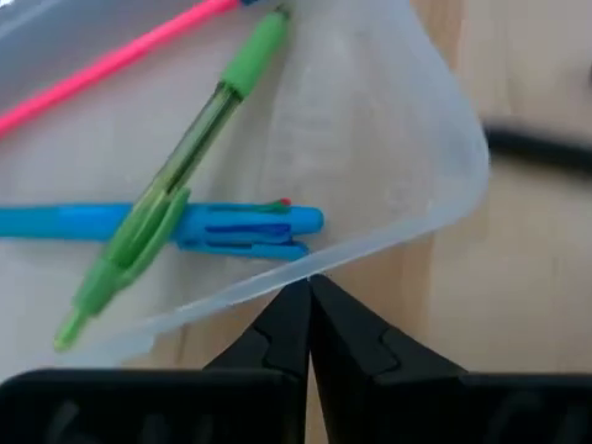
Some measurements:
Question: How far away from the viewer does the point at <67, 31> sit? A rough figure will do.
Answer: 8 in

Question: In three-dimensional space, how far apart are the pink pen at pixel <88, 77> and the green pen at pixel <179, 185>? A rough figure will do.
Answer: 3 in

Question: How far does the camera sit from the pink pen at pixel <88, 77>? A rough figure will do.
Answer: 7 in

Question: What is the depth value of the green pen at pixel <179, 185>? A rough figure will do.
Answer: 5 in

Question: Please tell me the depth of the blue pen at pixel <207, 223> as seen from the camera. A rough figure will do.
Answer: 5 in

Question: distance the point at <417, 59> and the blue pen at pixel <207, 223>
A rough figure will do.
Answer: 4 in

Question: Ranking the point at <24, 42> and the point at <136, 106> by distance from the camera, which comes out farther?
Answer: the point at <24, 42>

Question: What depth would a depth sensor at the camera report for the point at <417, 59>? A rough figure will do.
Answer: 6 in

